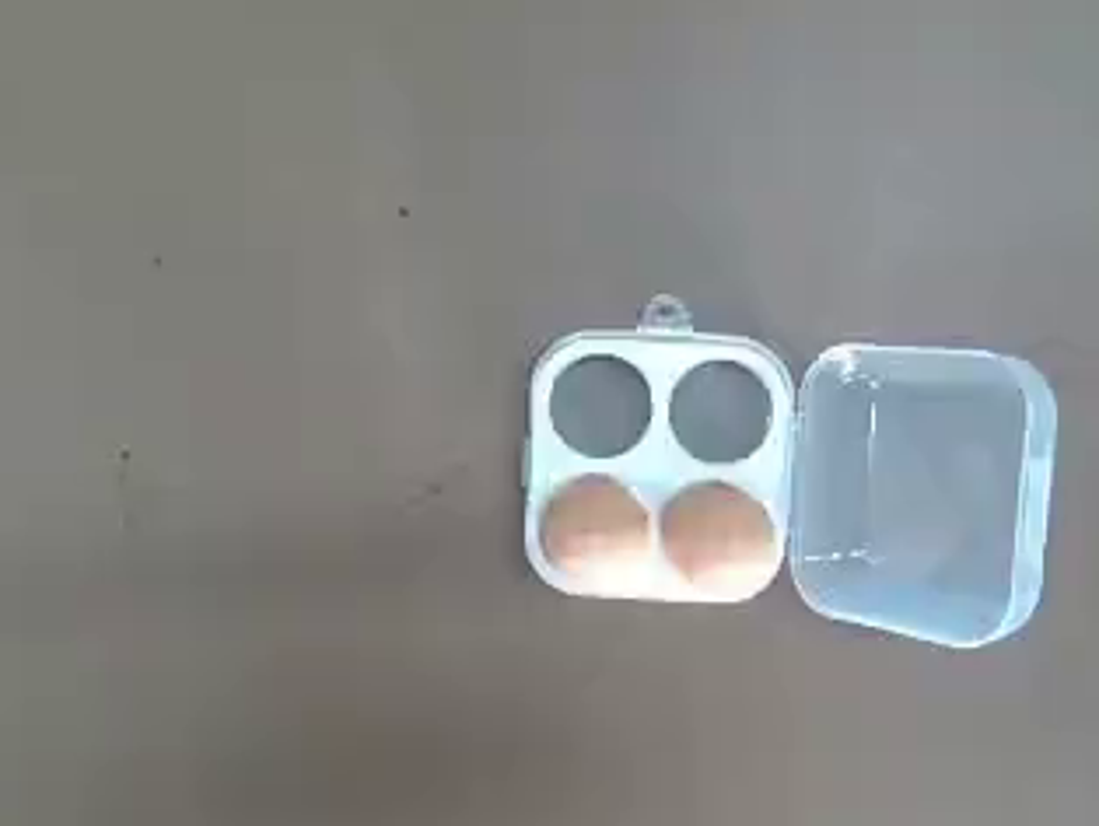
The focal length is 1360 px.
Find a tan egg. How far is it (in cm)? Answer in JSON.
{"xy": [715, 533], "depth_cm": 52.0}
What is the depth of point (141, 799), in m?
0.595
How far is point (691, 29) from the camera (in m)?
0.529
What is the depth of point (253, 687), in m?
0.585
